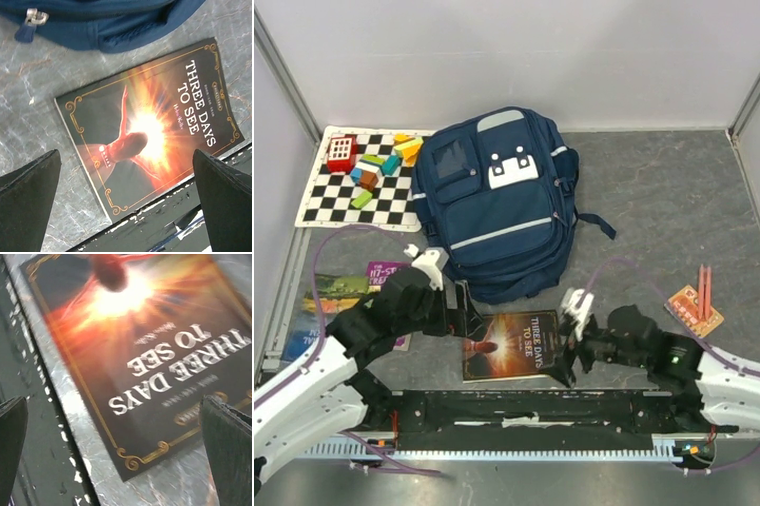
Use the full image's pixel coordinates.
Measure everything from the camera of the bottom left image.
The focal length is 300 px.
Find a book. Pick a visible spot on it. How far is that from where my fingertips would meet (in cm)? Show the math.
Where the fingertips would meet: pixel (113, 401), depth ≈ 15.0 cm
Book: pixel (156, 332), depth ≈ 23.5 cm
Forward = object depth − fingertip depth = 23.5 − 15.0 = 8.5 cm
Right of the fingertips ≈ 3.3 cm
Down from the fingertips ≈ -4.4 cm
Straight-line distance = √(forward² + right² + down²) = √(8.5² + 3.3² + (-4.4)²) = 10.1 cm
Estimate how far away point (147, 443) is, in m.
0.210
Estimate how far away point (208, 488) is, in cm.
20.7
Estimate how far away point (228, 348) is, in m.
0.220
